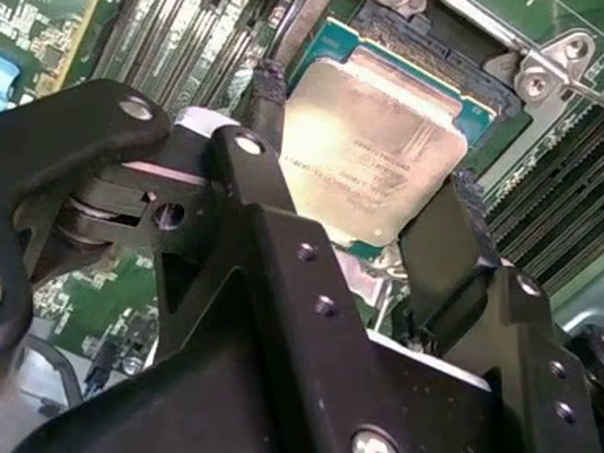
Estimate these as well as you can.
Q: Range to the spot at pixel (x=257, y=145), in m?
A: about 0.113 metres
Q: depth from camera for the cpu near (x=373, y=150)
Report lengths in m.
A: about 0.143 metres
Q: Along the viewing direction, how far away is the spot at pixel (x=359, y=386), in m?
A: about 0.069 metres
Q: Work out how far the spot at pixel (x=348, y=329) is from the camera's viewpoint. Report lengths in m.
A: about 0.077 metres
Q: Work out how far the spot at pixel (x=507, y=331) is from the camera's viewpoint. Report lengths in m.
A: about 0.103 metres
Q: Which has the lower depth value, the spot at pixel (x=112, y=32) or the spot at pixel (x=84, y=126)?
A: the spot at pixel (x=84, y=126)
